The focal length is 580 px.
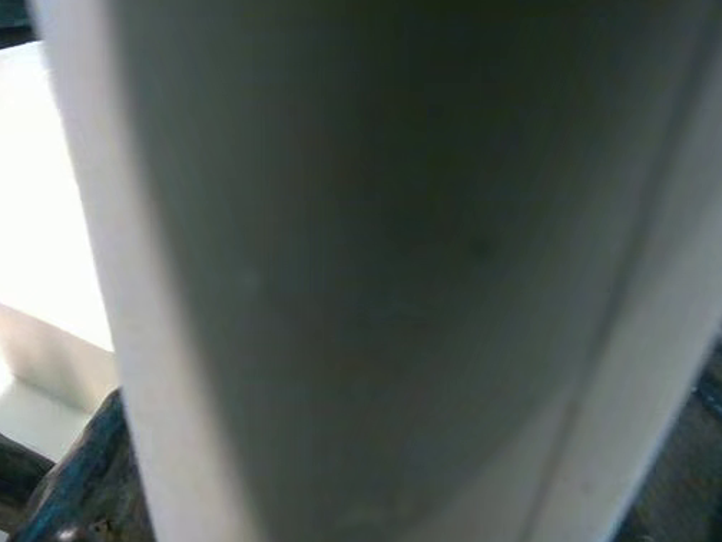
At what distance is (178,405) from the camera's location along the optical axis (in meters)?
0.063

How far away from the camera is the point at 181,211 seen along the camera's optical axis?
0.061 meters

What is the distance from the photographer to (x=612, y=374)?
2.47 inches

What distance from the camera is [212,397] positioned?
60 millimetres

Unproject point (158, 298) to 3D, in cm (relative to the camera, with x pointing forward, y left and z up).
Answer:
(6.3, 2.2, -0.3)

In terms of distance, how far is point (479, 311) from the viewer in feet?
0.177

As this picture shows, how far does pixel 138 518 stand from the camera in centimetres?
6.1

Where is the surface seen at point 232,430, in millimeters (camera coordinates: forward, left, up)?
(59, 13, -16)

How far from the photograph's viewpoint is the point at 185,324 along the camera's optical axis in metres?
0.060

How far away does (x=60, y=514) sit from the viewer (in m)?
0.057

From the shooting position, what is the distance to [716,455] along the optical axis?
0.208 feet

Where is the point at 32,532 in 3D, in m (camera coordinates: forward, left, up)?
(0.057, 0.033, -0.026)
